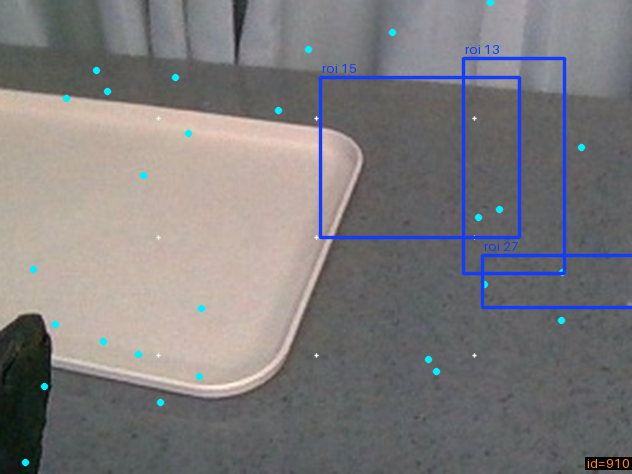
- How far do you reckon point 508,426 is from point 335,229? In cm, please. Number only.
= 15.9
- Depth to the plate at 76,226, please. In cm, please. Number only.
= 52.5
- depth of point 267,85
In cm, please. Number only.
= 66.3
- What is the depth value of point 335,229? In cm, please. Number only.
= 50.9
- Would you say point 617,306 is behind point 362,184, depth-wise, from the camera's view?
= No.
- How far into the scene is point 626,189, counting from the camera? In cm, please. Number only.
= 54.2
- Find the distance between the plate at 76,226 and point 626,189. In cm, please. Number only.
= 33.4
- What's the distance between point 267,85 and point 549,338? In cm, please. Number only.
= 31.5
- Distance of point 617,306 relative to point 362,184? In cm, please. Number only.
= 17.3
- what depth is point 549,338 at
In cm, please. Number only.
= 44.3
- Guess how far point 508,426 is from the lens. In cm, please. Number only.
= 40.0
